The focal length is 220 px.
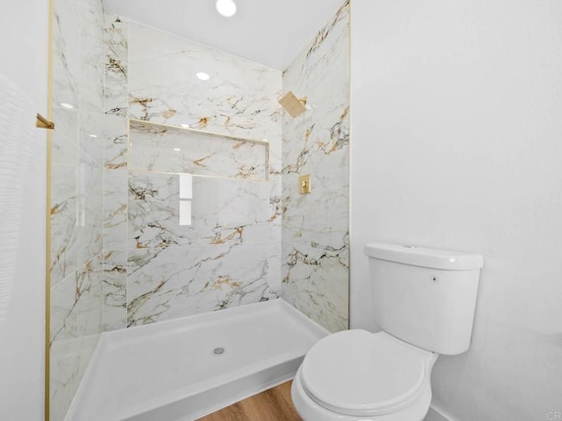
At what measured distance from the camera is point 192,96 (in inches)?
63.9

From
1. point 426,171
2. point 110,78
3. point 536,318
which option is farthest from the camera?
point 110,78

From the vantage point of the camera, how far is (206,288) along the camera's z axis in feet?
5.47

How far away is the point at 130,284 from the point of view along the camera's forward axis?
143 cm

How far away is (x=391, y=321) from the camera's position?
931mm

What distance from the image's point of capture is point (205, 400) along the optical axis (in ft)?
3.29

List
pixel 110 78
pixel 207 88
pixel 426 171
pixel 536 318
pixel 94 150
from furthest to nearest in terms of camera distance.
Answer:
pixel 207 88 → pixel 110 78 → pixel 94 150 → pixel 426 171 → pixel 536 318

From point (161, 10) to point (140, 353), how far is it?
2150 mm

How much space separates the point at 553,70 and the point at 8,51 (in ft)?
4.61

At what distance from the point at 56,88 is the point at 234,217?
1224 mm

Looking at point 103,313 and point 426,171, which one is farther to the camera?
point 103,313

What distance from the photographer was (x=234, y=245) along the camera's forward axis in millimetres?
1779

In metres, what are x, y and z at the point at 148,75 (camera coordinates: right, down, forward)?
(-0.92, -0.93, 1.49)

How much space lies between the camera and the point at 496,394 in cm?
79

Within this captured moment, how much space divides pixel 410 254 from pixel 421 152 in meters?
0.45

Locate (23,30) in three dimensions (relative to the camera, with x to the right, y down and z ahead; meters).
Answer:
(-0.64, -0.45, 0.52)

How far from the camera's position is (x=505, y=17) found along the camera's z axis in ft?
2.54

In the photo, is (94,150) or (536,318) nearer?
(536,318)

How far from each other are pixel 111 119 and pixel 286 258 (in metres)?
1.60

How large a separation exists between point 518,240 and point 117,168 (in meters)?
1.95

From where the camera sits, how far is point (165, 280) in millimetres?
1535

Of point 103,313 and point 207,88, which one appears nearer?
point 103,313

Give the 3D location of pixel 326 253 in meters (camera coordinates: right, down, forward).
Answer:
(0.29, 0.28, 1.51)
